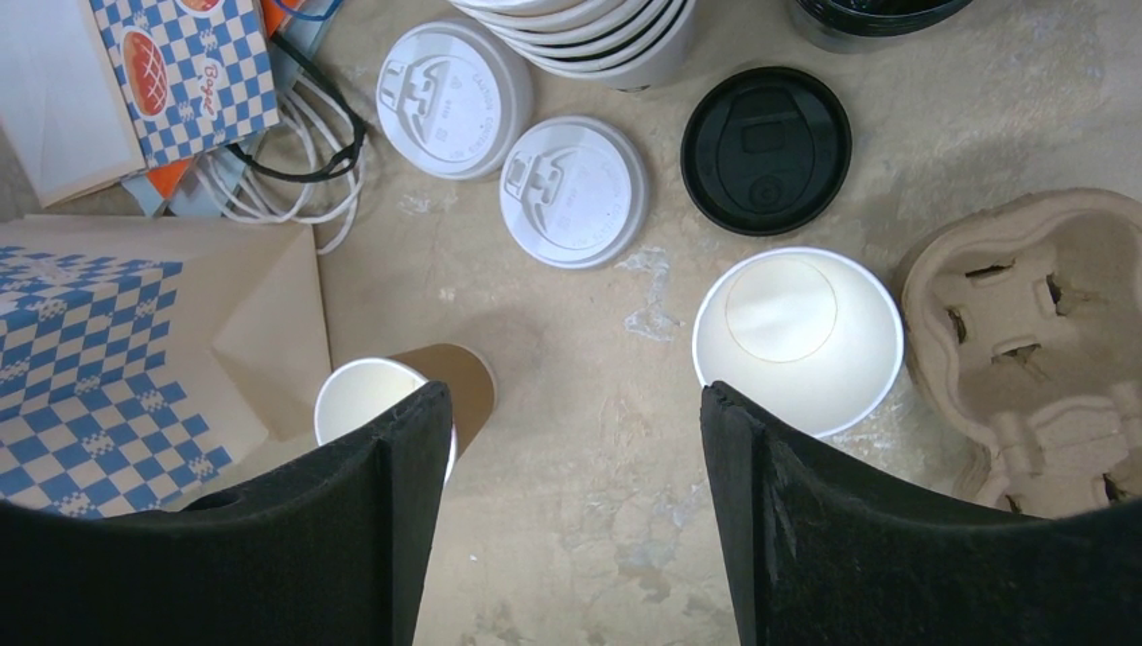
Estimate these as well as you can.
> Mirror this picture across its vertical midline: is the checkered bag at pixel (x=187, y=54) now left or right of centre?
Right.
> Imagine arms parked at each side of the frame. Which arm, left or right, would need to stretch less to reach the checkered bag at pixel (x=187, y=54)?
Left.
